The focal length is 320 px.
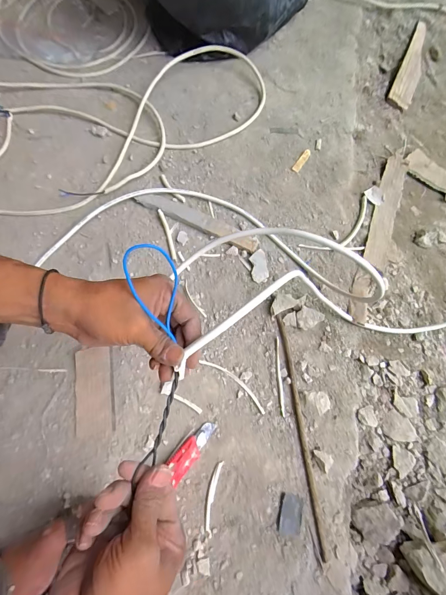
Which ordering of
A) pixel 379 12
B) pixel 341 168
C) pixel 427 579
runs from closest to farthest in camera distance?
pixel 427 579, pixel 341 168, pixel 379 12

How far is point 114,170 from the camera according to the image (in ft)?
2.145

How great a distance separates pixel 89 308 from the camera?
0.907 feet

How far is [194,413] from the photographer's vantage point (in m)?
0.514

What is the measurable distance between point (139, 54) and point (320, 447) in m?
0.937

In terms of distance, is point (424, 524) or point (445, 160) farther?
point (445, 160)

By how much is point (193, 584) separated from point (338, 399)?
0.333 metres

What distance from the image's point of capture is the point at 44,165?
66.1 cm

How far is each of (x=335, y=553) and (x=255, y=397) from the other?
0.238 meters

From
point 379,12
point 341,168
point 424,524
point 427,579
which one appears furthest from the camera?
point 379,12

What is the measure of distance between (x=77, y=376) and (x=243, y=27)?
0.812 meters

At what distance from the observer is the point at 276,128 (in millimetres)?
708

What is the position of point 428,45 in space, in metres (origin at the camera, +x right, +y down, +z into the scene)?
(0.544, -0.667, 0.841)

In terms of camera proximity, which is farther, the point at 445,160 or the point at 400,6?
the point at 400,6

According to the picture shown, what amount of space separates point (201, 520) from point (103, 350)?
29.8cm

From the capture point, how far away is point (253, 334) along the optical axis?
55.8cm

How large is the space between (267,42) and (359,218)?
0.531 meters

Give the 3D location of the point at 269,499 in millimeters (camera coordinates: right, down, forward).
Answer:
(69, 301, 474)

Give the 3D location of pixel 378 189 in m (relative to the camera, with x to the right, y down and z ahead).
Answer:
(0.327, -0.226, 0.667)

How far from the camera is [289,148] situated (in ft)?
2.256

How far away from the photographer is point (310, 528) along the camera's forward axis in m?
0.462

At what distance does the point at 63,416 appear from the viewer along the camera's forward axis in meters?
0.506

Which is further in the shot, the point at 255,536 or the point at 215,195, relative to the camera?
the point at 215,195
